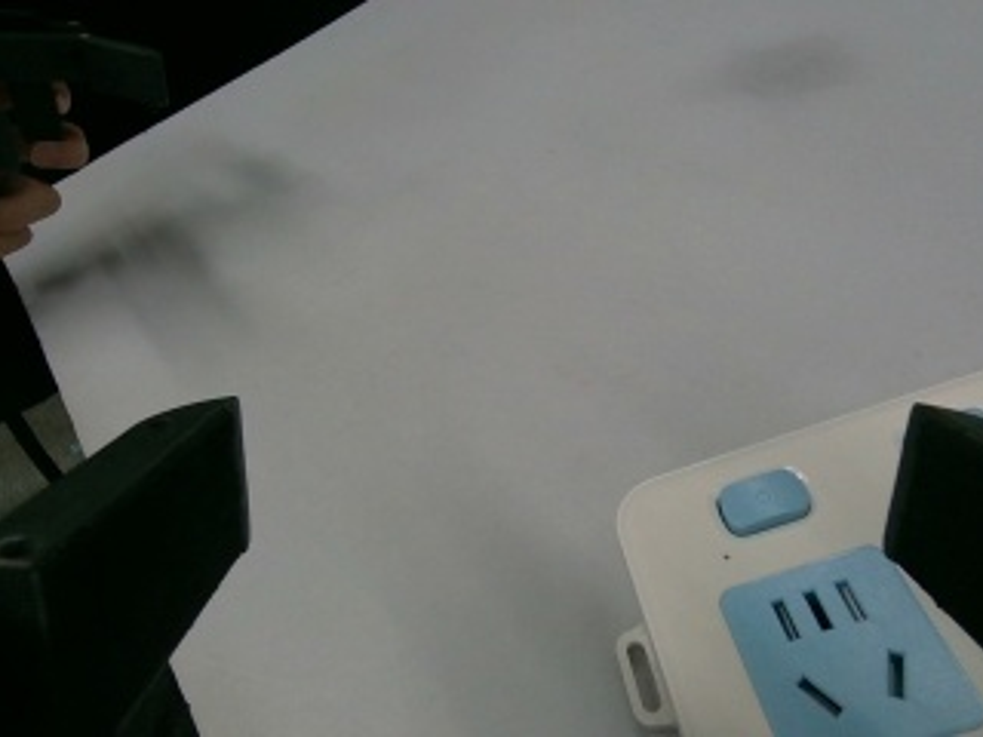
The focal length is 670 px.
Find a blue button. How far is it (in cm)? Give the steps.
Position in the image: (766, 502)
Edges: (719, 516), (803, 488)
Span in the image = sqrt((803 - 719)**2 + (516 - 488)**2) = 89 px
Actual span ~ 1.9 cm
Depth = focal length * actual span / span in the image = 670 * 1.9 / 89 = 14.3 cm
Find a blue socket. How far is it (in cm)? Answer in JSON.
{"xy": [855, 646], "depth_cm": 12.1}
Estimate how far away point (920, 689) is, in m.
0.114
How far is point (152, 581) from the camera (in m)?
0.071
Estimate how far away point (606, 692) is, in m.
0.158
